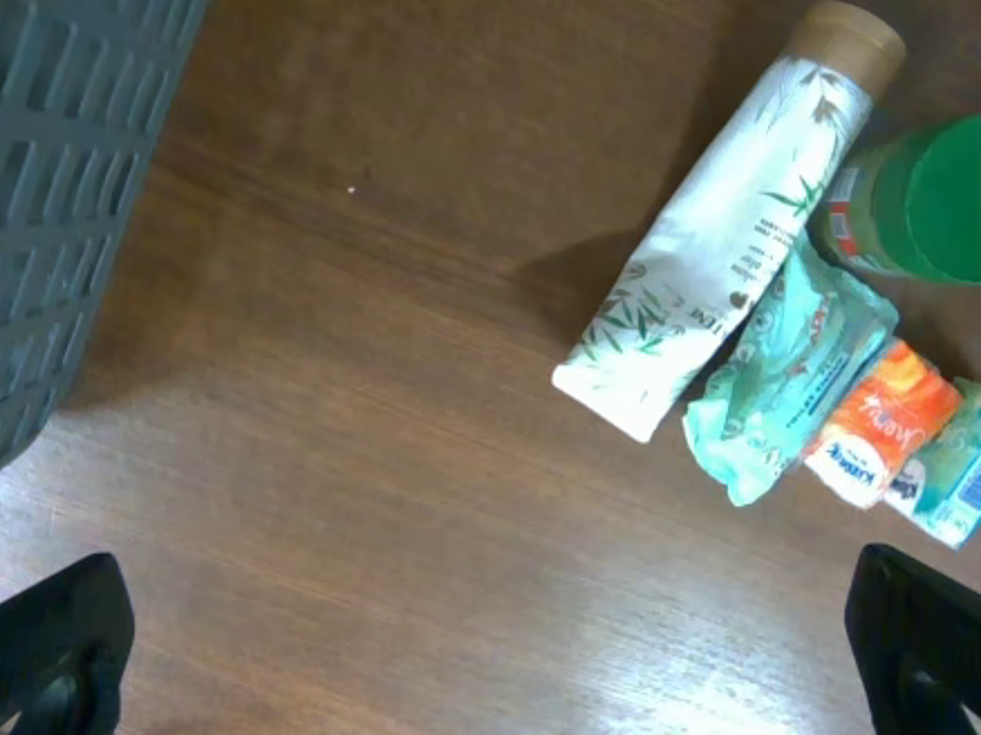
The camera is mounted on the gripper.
Question: how long the blue-green packet located at (823,321) in real life
Use cm. Digits only.
Answer: 11.7

Question: Depth reading at the blue-green packet located at (823,321), in cm? Digits only.
Answer: 33.1

